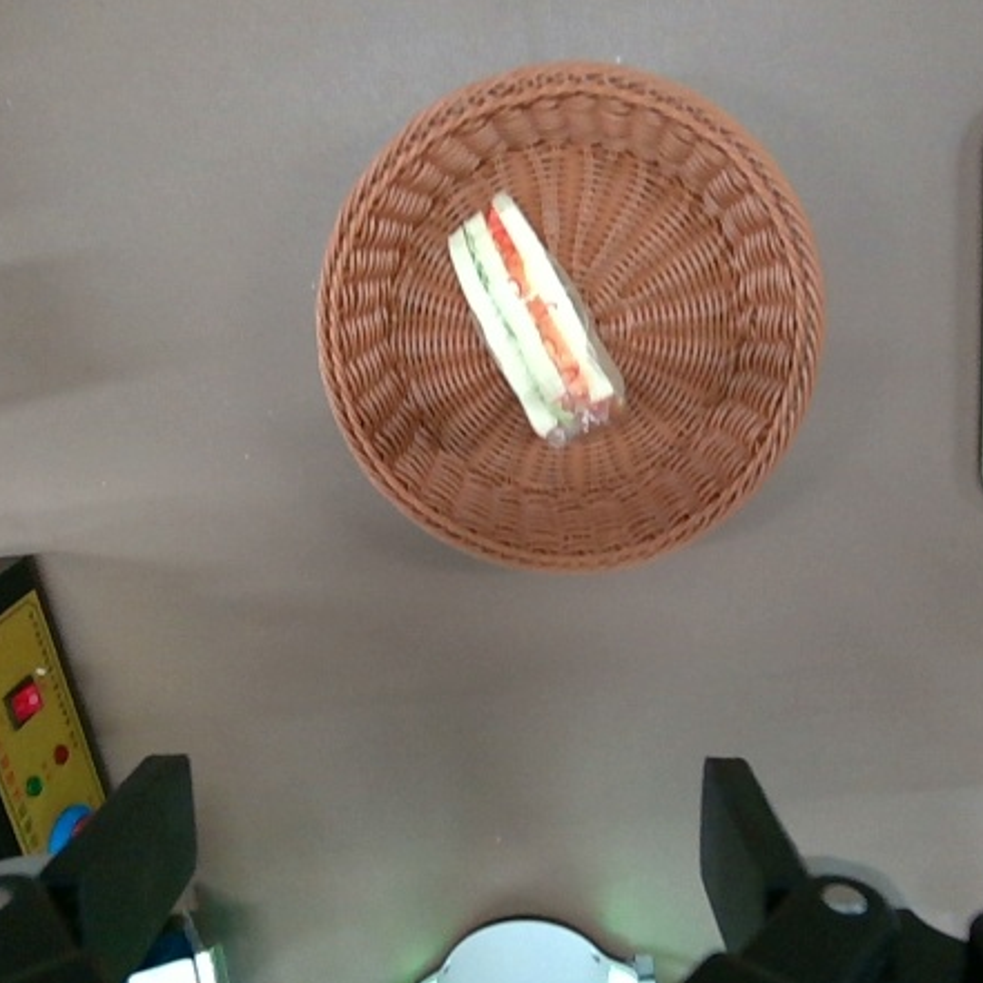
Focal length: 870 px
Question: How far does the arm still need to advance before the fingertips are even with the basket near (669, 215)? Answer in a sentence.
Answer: The basket lies ahead of the gripper tips, along the gripper axis, by 38.4 centimetres.

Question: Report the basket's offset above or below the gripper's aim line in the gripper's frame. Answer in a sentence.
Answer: The up/down offset of the basket from the tool axis, in the gripper's frame, is 15.7 centimetres up.

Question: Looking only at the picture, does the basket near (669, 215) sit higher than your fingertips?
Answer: Yes.

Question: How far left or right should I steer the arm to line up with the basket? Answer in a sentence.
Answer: I need to move sideways to line up with the basket, and the move is 10.5 centimetres right.

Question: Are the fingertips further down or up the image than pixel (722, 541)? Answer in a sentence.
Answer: The fingertips are further down in the image.

